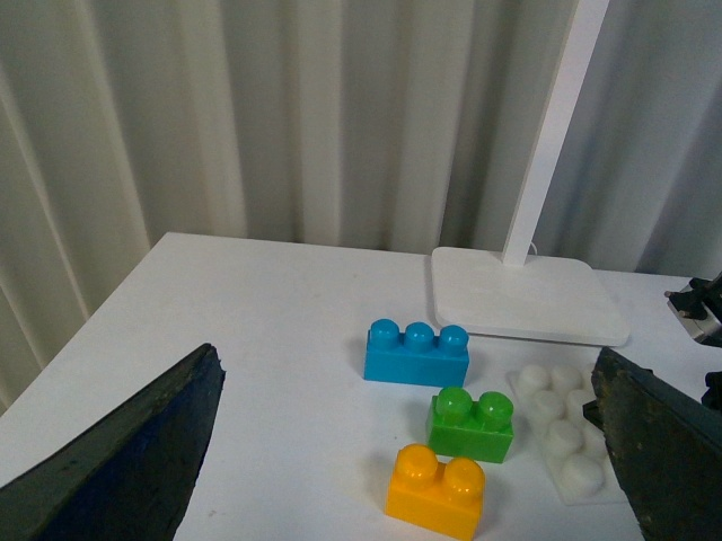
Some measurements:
the depth at pixel (412, 435) in m? Tell me briefly.
Answer:
Maybe 0.388 meters.
the depth at pixel (375, 515) in m? Tell me briefly.
Answer:
Maybe 0.326 meters.
the depth at pixel (133, 42) in m? Tell me briefly.
Answer:
Maybe 0.593 meters.
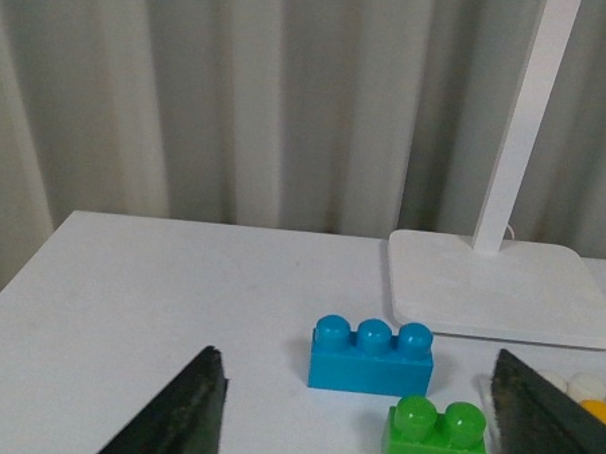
the depth at pixel (528, 178) in m? Tell me briefly.
Answer:
Maybe 0.668 meters.
the depth at pixel (434, 322) in m? Tell me briefly.
Answer:
Maybe 0.497 meters.
the depth at pixel (18, 220) in m? Tell me briefly.
Answer:
Maybe 0.773 meters.
